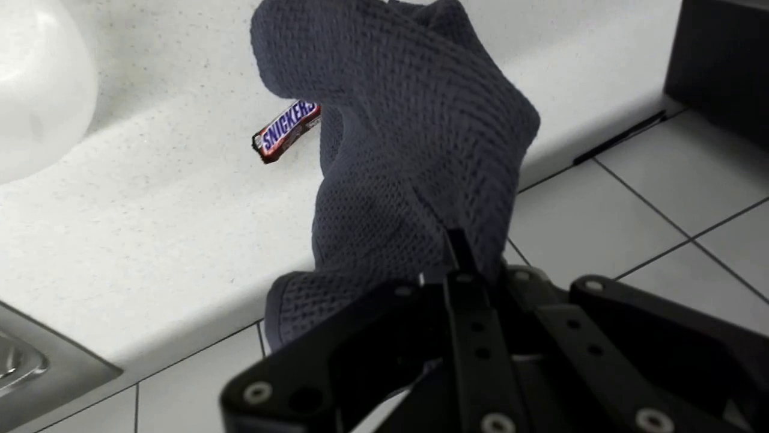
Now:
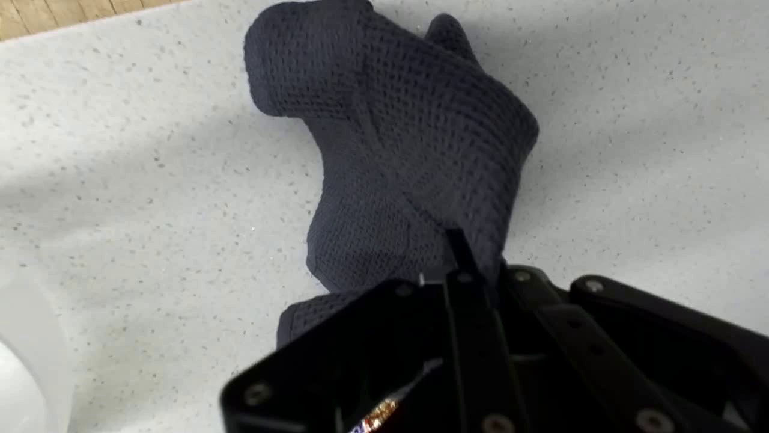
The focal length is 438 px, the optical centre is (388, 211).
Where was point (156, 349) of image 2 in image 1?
[140, 44]
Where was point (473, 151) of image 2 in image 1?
moved
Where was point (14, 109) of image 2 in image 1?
out of view
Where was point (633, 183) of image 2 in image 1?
out of view
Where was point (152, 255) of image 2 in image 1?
out of view
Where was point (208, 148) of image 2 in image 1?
out of view
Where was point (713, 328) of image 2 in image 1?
on the gripper
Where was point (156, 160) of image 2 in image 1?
out of view
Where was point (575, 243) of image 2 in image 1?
out of view
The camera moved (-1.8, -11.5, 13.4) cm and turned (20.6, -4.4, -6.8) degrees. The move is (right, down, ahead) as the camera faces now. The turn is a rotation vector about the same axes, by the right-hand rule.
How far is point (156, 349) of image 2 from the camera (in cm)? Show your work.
In image 1: (140, 44)
Lens distortion: small
Without the rotation = (140, 44) rotated by (-20.6, 4.4, 6.8) degrees = (209, 189)
Parallax in y = 189 - 349 = -160 px
Pixels from centre = 189 - 211 = -22 px
Depth = (focal length × move down - pixels from centre × move ahead) / parallax = (438 × (-11.5) - (-22) × 13.4) / (-160) = (-5037 - (-294.8)) / (-160) = -4742.2 / (-160) = 29.6 cm
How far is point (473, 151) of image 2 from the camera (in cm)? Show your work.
In image 1: it moved, so can't triangulate
Depth by eye ≈ 15.1 cm
